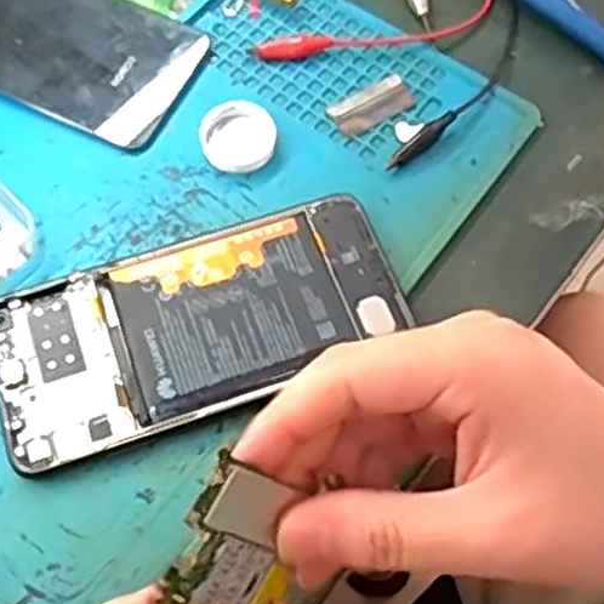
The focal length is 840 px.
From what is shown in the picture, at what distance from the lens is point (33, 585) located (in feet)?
0.929

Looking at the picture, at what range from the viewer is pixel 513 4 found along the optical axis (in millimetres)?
400

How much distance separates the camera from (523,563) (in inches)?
8.75

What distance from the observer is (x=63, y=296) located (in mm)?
324

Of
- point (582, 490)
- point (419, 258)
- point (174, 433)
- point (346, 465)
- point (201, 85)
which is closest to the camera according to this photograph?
point (582, 490)

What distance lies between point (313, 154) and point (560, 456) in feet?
0.610

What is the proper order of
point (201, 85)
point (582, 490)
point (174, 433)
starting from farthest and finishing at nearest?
point (201, 85), point (174, 433), point (582, 490)

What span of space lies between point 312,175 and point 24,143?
4.94 inches

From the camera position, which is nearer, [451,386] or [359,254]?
[451,386]

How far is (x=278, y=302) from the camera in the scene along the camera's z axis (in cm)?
32.3

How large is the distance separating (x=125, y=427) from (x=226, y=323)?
0.177 feet

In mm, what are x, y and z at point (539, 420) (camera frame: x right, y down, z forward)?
(62, 31, 222)

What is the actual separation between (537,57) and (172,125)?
171mm

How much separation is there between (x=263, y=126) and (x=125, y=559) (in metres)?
0.186

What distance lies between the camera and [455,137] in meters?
0.368

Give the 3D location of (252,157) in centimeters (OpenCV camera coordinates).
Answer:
(-2.1, -6.2, 35.6)

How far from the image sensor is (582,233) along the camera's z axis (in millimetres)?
351

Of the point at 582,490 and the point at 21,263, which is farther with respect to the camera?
the point at 21,263

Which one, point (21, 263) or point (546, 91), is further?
point (546, 91)

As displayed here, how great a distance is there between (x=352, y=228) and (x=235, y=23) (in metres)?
0.127

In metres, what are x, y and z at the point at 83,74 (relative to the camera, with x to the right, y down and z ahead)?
(-0.098, -0.102, 0.371)

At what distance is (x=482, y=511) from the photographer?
0.225 m

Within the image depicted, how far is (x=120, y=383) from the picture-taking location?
308mm
